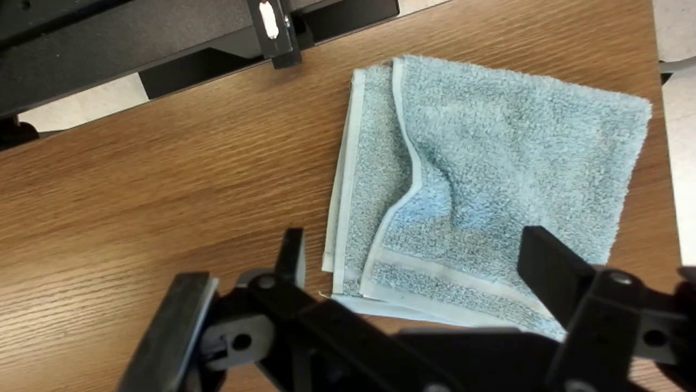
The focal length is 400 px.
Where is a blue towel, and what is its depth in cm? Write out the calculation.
Pixel: (527, 147)
Edges: (335, 175), (619, 222)
Apparent size = √((619 - 335)² + (222 - 175)²) = 288 px
True size ≈ 18.2 cm
Depth = focal length · true size / apparent size = 400 · 18.2 / 288 = 25.3 cm
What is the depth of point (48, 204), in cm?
28.5
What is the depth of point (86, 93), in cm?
27.3
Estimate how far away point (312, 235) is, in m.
0.285
